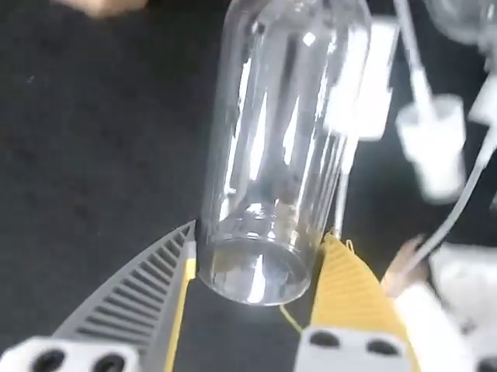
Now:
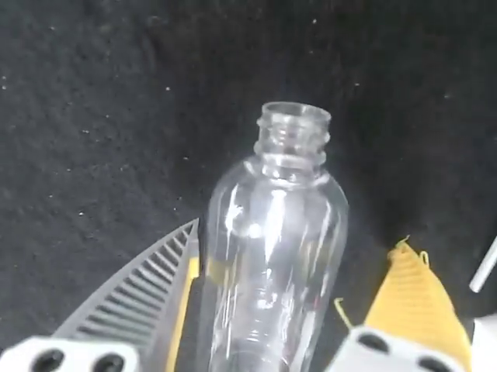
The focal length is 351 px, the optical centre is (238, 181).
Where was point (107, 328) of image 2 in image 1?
on the gripper
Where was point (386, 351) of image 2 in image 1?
on the gripper
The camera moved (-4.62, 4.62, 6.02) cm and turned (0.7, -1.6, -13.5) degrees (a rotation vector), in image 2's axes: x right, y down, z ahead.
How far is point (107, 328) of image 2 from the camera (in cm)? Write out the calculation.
Same point in image 1: it moves with the camera, so can't triangulate
Depth ≈ 8.1 cm
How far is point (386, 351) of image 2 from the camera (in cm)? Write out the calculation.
Same point in image 1: it moves with the camera, so can't triangulate
Depth ≈ 7.5 cm
